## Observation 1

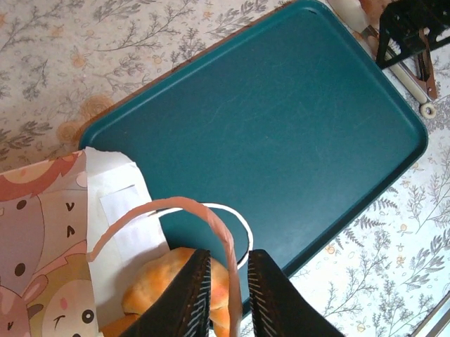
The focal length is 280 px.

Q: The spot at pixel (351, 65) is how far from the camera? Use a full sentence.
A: The z-distance from the camera to the spot at pixel (351, 65) is 37.7 cm.
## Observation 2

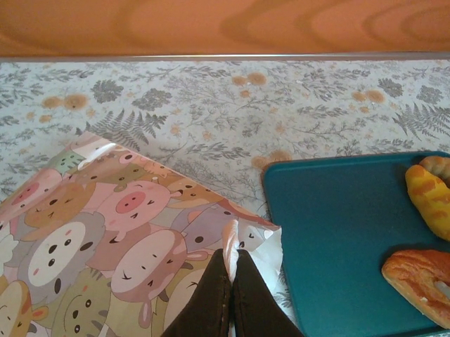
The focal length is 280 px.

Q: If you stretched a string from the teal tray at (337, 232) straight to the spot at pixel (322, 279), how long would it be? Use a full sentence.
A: From the teal tray at (337, 232) to the spot at pixel (322, 279) it is 7.6 cm.
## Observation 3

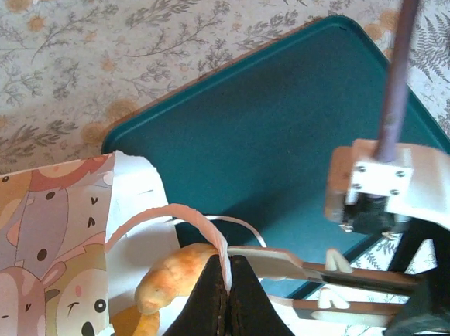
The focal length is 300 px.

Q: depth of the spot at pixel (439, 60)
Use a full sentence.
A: From the viewpoint of this photo, the spot at pixel (439, 60) is 43.0 cm away.
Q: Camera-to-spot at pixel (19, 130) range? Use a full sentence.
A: The range from the camera to the spot at pixel (19, 130) is 33.6 cm.
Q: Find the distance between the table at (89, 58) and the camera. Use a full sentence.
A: The camera depth at the table at (89, 58) is 36.7 cm.
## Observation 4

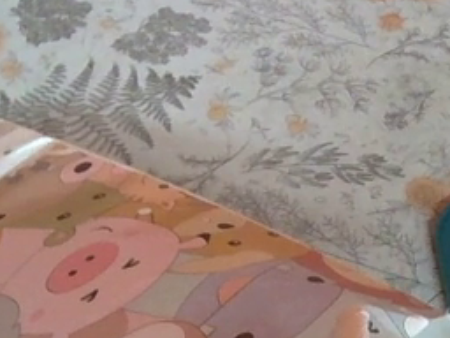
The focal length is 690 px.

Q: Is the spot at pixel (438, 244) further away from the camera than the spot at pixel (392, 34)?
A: No.
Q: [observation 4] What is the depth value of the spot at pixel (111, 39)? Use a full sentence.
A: The spot at pixel (111, 39) has a depth from the camera of 54.7 cm.
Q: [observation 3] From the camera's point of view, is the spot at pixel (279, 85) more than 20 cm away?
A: Yes.
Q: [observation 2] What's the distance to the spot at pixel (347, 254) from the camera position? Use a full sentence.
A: Seen from the camera, the spot at pixel (347, 254) lies at a depth of 39.5 cm.
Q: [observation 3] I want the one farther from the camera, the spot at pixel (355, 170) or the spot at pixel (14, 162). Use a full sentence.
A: Of the spot at pixel (355, 170) and the spot at pixel (14, 162), the camera is farther from the spot at pixel (14, 162).
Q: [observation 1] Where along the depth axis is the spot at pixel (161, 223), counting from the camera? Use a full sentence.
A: The picture puts the spot at pixel (161, 223) at a depth of 30.2 cm.
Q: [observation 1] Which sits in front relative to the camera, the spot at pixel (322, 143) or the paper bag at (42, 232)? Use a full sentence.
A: Between the spot at pixel (322, 143) and the paper bag at (42, 232), the one closer to the camera is the paper bag at (42, 232).
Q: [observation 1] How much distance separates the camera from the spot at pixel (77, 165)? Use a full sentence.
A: The camera is separated from the spot at pixel (77, 165) by 16.1 cm.
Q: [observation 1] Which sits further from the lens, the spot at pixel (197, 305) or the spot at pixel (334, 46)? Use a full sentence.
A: Depth comparison of the spot at pixel (334, 46) and the spot at pixel (197, 305): the farther is the spot at pixel (334, 46).
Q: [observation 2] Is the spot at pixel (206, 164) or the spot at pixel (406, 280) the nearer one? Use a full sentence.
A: The spot at pixel (206, 164) and the spot at pixel (406, 280) differ in depth, and the closer of them is the spot at pixel (406, 280).
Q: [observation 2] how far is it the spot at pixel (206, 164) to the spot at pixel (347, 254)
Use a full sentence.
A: From the spot at pixel (206, 164) to the spot at pixel (347, 254) it is 25.2 cm.
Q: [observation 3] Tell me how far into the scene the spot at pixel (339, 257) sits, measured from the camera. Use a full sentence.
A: Seen from the camera, the spot at pixel (339, 257) lies at a depth of 22.5 cm.
